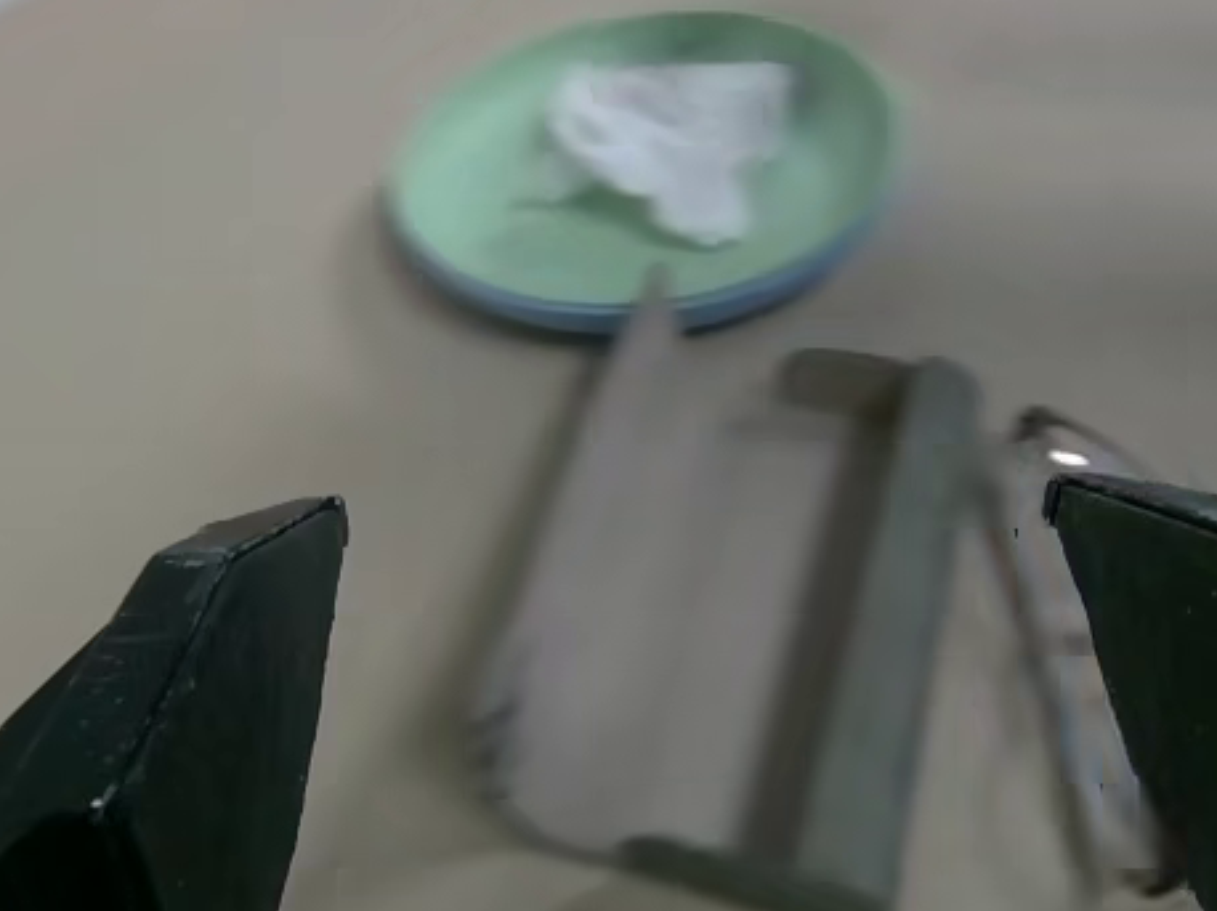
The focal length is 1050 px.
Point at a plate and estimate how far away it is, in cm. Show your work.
Position in the image: (559, 266)
Opposite edges: (393, 187), (894, 158)
Size in the image = sqrt((894 - 393)**2 + (187 - 158)**2) = 502 px
Actual size ~ 18.6 cm
Depth = focal length * actual size / size in the image = 1050 * 18.6 / 502 = 38.9 cm
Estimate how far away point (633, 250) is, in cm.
37.5
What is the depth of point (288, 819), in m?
0.084
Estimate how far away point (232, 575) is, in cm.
7.6
